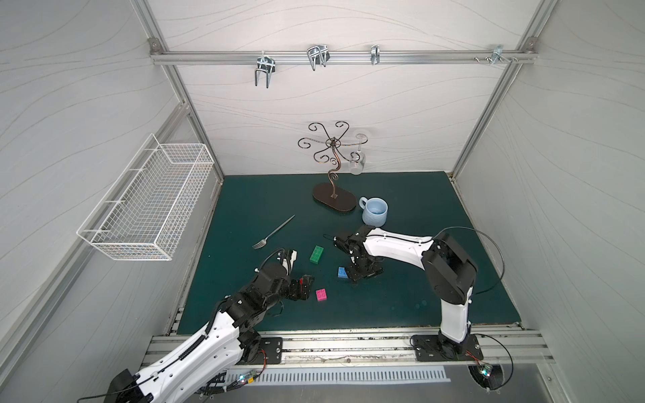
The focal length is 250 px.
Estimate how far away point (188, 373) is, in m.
0.47
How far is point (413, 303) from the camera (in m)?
0.85
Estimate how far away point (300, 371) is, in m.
0.72
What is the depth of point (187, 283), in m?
0.94
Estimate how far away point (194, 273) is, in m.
0.92
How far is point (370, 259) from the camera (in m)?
0.72
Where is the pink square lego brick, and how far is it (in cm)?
(321, 294), 84.9 cm
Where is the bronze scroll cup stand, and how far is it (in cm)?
(330, 196), 113.1 cm
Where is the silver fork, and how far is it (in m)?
(261, 244), 0.975 m
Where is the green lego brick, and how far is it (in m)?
(315, 257), 0.943 m
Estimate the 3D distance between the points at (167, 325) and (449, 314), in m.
0.90
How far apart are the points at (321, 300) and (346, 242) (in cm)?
25.3
